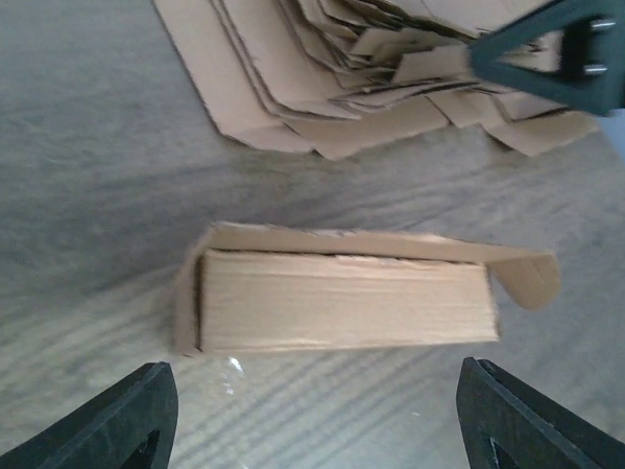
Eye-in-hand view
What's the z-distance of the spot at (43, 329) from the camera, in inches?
9 in.
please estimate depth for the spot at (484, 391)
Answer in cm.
8 cm.
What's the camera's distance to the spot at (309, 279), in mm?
206 mm.
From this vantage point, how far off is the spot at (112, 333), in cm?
25 cm.
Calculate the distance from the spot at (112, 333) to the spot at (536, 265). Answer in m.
0.25 m.
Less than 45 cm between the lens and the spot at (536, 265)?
Yes.
